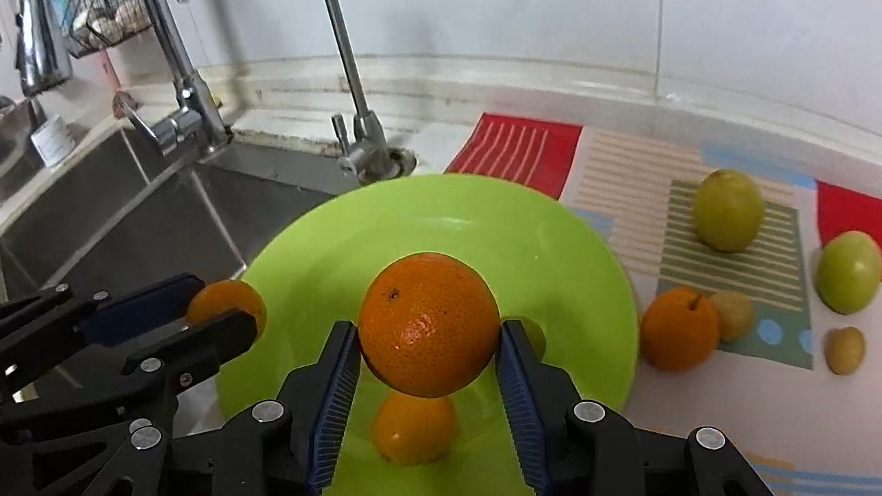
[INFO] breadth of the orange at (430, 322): 3.8 centimeters
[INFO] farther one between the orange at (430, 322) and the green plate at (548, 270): the green plate
